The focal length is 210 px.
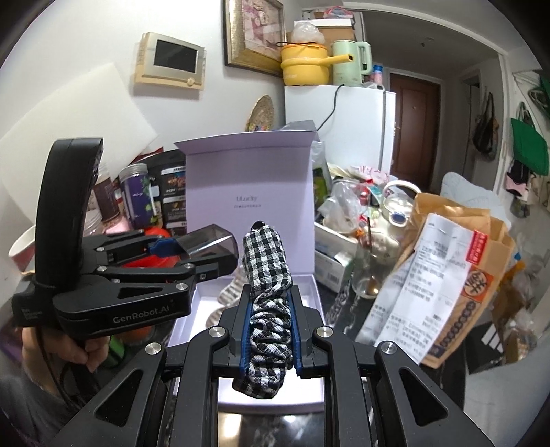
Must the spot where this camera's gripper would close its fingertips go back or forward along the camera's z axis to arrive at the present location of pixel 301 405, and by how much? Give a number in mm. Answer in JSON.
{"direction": "forward", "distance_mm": 57}

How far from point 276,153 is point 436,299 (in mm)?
326

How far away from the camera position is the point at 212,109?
60.1 centimetres

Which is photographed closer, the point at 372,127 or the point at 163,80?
the point at 163,80

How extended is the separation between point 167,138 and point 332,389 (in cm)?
61.4

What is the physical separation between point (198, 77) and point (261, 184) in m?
0.45

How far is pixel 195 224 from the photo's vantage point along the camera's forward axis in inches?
14.06

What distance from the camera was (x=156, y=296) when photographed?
0.314ft

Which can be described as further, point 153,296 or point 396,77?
point 396,77

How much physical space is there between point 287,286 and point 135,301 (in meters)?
0.08

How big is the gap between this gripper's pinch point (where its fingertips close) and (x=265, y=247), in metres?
0.04

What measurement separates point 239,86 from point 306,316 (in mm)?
861

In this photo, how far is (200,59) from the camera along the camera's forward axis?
0.44 meters

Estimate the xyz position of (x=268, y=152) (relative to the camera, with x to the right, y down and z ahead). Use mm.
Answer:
(-4, -140, 341)

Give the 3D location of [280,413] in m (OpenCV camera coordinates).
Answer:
(0.013, 0.240, 0.208)

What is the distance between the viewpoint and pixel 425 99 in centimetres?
222.8

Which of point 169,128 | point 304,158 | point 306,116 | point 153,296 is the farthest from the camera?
point 306,116

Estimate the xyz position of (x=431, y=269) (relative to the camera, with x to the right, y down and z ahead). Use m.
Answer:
(0.195, 0.042, 0.202)

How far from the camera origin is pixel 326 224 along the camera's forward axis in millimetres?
438

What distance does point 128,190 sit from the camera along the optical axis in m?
0.31

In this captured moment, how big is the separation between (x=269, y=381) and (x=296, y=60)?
101.8 centimetres

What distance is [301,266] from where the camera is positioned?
1.190 ft

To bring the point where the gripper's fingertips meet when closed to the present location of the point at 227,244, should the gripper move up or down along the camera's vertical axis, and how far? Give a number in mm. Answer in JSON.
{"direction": "up", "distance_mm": 28}

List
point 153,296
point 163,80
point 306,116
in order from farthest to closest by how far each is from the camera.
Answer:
point 306,116 → point 163,80 → point 153,296

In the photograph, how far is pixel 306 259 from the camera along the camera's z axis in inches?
14.21

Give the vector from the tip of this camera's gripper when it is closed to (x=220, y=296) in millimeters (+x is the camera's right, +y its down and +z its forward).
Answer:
(-84, 65, 202)

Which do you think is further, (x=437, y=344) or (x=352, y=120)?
(x=352, y=120)
